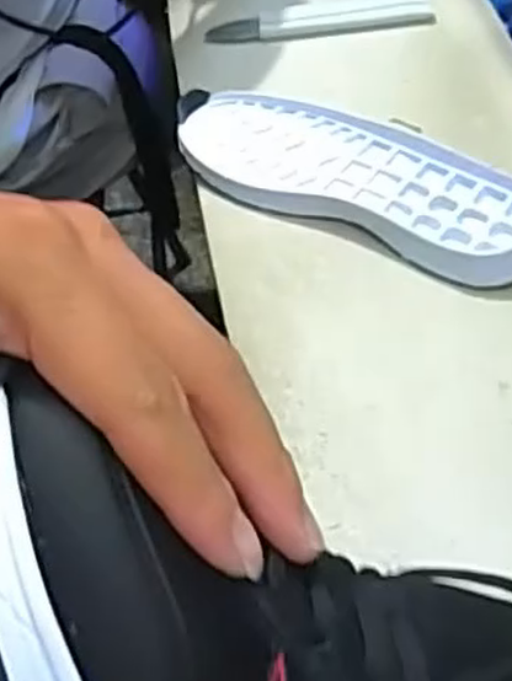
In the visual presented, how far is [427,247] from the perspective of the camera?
49.1cm

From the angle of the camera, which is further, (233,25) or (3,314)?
(233,25)

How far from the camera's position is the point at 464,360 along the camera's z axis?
459mm

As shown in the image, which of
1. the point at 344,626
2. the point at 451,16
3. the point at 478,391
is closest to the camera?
the point at 344,626

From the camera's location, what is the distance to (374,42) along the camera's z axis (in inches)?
25.09

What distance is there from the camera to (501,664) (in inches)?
9.76

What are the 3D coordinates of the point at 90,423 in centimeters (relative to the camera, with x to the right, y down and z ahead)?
(-3.9, 1.9, 21.2)

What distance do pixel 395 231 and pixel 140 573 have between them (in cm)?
32.4

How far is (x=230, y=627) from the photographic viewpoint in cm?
22.5

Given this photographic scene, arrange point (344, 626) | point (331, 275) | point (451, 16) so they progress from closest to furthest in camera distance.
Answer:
point (344, 626) → point (331, 275) → point (451, 16)

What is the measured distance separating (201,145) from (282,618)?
1.262 ft

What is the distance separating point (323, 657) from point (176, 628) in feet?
0.132

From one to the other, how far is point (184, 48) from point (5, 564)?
0.524m

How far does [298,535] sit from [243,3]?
53.5 centimetres

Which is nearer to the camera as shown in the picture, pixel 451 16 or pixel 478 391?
pixel 478 391

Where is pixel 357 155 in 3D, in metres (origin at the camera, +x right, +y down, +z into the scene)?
(0.064, -0.117, 0.548)

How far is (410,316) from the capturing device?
1.572ft

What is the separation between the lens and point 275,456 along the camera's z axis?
9.36 inches

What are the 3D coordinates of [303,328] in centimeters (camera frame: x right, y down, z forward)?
(2.5, -0.7, 47.4)

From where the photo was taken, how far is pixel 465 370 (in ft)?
1.495

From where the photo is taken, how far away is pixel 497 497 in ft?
1.365

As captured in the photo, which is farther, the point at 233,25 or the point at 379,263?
the point at 233,25

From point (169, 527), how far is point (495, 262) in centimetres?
31.0
